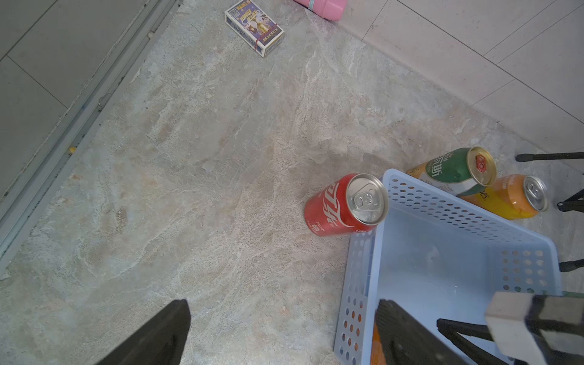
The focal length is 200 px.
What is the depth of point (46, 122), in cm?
27.0
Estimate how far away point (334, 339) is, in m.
0.282
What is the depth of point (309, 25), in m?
0.402
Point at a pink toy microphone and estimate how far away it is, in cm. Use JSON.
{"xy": [331, 12], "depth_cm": 40.2}
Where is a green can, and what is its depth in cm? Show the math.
Pixel: (463, 170)
Opposite edges: (445, 154), (462, 195)
Size in pixels = √((462 − 445)² + (195 − 154)²) = 44 px
Physical size ≈ 6.2 cm
Distance from the camera = focal length × physical size / size in pixels = 200 × 6.2 / 44 = 28.2 cm
